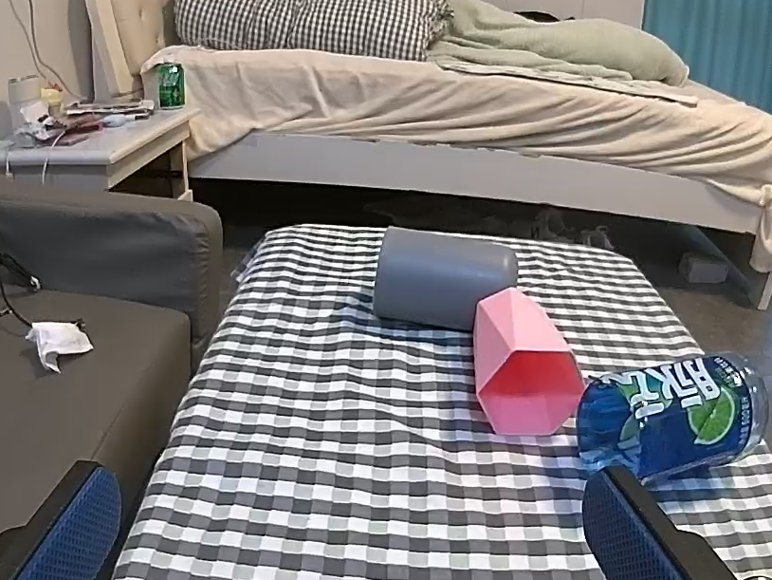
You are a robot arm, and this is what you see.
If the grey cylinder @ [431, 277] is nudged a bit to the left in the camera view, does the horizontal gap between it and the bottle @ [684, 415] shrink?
no
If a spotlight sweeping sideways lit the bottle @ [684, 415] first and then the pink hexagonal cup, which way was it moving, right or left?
left
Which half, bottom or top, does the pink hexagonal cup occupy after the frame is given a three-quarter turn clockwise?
top
